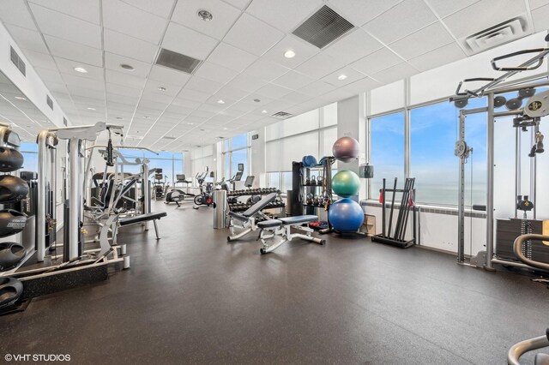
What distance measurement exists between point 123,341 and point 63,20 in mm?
3617

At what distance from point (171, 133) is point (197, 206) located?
10.8ft

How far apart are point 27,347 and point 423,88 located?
611 cm

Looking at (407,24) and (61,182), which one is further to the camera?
(61,182)

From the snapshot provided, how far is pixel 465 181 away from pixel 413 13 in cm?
259

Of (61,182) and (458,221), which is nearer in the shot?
(458,221)

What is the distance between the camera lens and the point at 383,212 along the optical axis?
4.41m

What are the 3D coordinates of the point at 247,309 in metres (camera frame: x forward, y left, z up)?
(2.08, 0.25, -1.17)

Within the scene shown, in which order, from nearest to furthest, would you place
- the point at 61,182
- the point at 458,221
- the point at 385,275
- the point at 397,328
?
the point at 397,328, the point at 385,275, the point at 458,221, the point at 61,182

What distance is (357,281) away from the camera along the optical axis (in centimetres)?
265

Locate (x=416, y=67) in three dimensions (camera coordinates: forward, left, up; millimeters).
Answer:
(3908, -2446, 1987)

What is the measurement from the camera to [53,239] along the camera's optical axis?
4.02 metres

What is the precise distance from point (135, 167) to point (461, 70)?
654 cm

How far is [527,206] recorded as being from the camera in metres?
2.89

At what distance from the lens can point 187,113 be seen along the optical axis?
688 centimetres

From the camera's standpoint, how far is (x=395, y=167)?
4.82m

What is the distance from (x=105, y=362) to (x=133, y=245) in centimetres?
301

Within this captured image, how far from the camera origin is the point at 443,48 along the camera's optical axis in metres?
3.34

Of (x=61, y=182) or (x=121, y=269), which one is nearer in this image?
(x=121, y=269)

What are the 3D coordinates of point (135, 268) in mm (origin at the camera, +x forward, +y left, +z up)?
(3041, 1868, -1156)

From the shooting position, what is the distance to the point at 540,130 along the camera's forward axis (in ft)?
10.4

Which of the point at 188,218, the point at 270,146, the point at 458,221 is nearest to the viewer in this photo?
the point at 458,221

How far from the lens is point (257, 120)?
24.8ft
